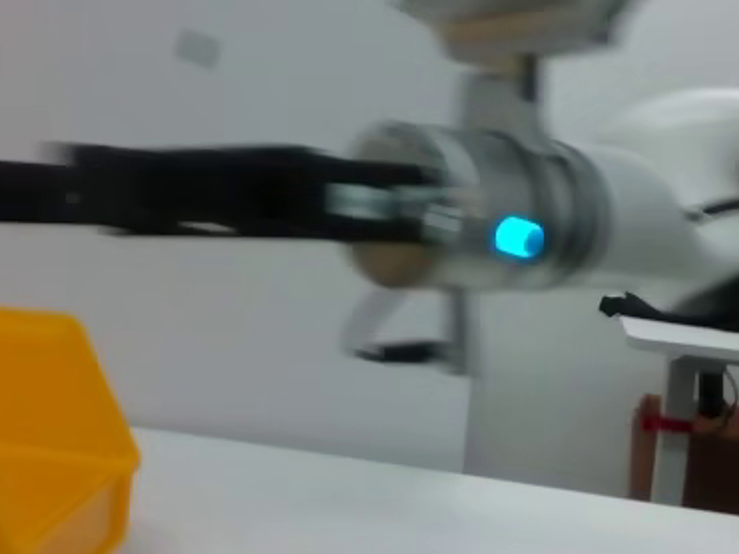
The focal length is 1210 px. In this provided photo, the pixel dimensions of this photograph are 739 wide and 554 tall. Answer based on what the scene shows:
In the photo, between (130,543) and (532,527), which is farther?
(532,527)

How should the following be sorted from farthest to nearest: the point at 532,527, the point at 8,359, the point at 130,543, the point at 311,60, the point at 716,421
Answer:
the point at 716,421 → the point at 311,60 → the point at 532,527 → the point at 130,543 → the point at 8,359

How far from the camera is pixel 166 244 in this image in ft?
2.77

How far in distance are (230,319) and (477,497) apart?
0.688ft

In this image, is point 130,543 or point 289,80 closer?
point 130,543

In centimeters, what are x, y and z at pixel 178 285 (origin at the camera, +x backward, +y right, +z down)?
(-84.9, -13.5, 0.7)

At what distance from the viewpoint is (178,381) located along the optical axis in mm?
859

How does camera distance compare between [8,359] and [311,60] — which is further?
[311,60]

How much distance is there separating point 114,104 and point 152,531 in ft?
1.06

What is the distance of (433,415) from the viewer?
2.766ft

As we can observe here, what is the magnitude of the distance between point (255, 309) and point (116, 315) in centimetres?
10.2

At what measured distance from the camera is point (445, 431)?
84.4 cm

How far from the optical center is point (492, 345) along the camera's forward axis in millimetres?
3004

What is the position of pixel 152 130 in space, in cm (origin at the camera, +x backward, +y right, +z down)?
(-83.6, -15.1, -10.2)

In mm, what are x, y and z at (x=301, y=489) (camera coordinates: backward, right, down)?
(-751, -42, 131)

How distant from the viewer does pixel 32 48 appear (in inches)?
32.94

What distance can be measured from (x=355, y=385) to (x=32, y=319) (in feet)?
1.12

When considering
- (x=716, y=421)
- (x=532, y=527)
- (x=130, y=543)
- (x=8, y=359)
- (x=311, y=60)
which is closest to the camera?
(x=8, y=359)

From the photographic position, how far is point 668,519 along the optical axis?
30.45 inches

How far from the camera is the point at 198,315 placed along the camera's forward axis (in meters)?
0.85

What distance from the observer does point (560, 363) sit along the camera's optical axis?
298.8cm

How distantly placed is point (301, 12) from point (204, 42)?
0.07m

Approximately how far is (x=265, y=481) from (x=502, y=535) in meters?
0.15
